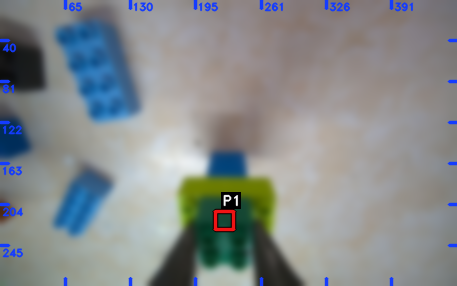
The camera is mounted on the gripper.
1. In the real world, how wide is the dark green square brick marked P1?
3.0 cm
